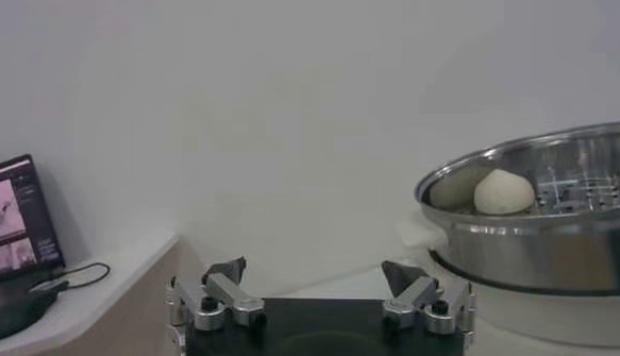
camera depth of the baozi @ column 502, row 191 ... 0.469 metres.
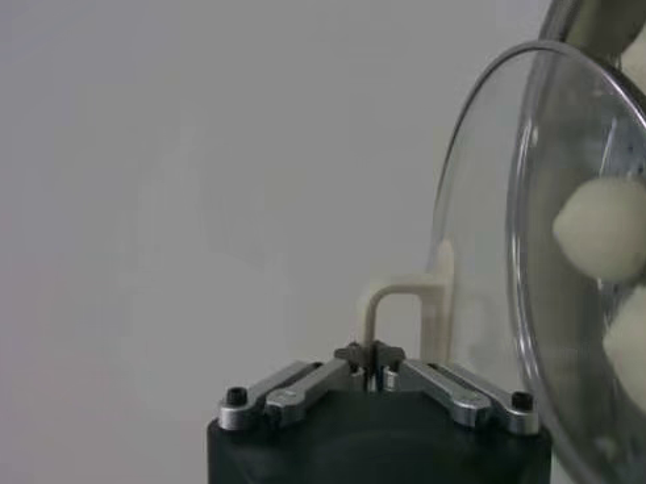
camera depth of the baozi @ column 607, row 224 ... 0.272 metres.
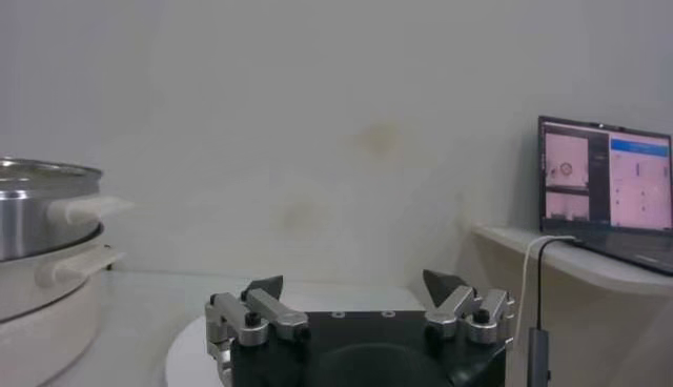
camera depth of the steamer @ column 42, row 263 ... 0.332 metres.
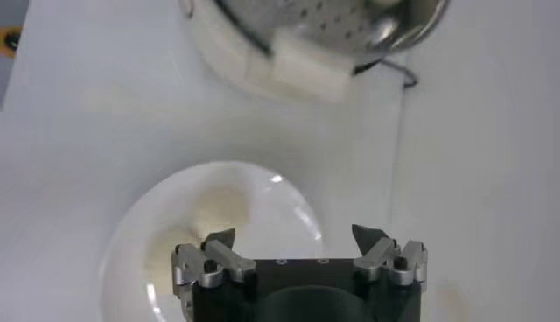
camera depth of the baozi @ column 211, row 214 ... 0.406 metres.
